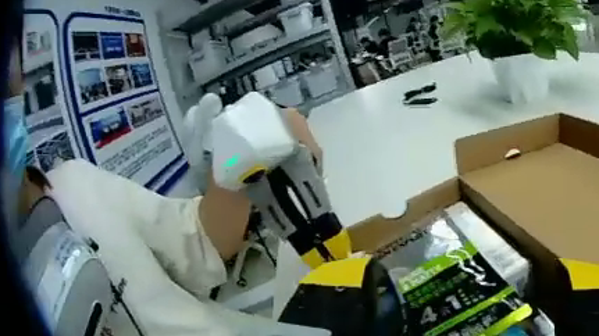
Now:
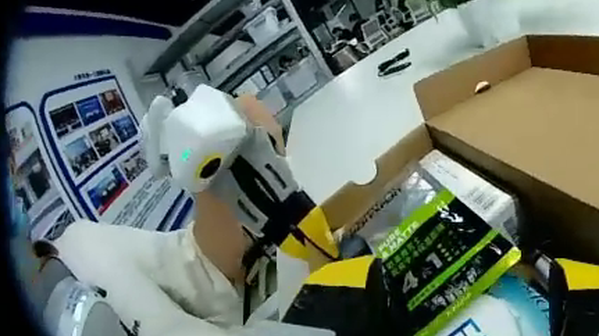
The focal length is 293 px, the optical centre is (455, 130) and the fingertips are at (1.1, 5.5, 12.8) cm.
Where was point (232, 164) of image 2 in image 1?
[270, 172]
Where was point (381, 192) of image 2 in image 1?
[406, 229]
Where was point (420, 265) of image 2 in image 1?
[439, 304]
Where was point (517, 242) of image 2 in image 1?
[524, 297]
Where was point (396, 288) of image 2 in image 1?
[414, 318]
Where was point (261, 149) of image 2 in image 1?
[302, 166]
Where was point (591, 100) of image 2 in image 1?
out of view
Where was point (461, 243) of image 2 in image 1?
[479, 292]
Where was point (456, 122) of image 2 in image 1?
[486, 183]
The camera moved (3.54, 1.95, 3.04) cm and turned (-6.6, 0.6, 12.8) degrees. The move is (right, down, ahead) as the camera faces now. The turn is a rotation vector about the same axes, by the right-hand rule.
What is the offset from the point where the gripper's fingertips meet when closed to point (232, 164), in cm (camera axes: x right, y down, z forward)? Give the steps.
In image 1: (270, 172)
Lens distortion: too large to triangulate
Estimated depth ≈ 19.7 cm
Right of the camera ≈ -19.2 cm
Down from the camera ≈ 3.0 cm
From the fingertips = (right, down, depth) − fingertips = (-19.2, 3.0, 19.7) − (1.1, 5.5, 12.8) = (-20.3, -2.5, 6.9) cm
Is that point where the fingertips would close? no
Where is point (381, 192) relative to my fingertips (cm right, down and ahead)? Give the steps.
In image 1: (406, 229)
Lens distortion: small
With the camera's turn undone = (406, 229) rotated by (6.6, -0.6, -12.8) degrees = (423, 201)
Parallax in x = 423 − 381 = 42 px
Pixels from centre = 423 − 455 = -32 px
Depth = (focal length × move right − pixels from centre × move ahead) / parallax = (293 × 3.54 − (-32) × 3.04) / 42 = (1037.22 − (-97.28)) / 42 = 1134.5 / 42 = 27.0 cm
Right of the camera ≈ -7.1 cm
Down from the camera ≈ 6.0 cm
From the fingertips = (right, down, depth) − fingertips = (-7.1, 6.0, 27.0) − (1.1, 5.5, 12.8) = (-8.2, 0.5, 14.2) cm
Is that point where the fingertips would close? no
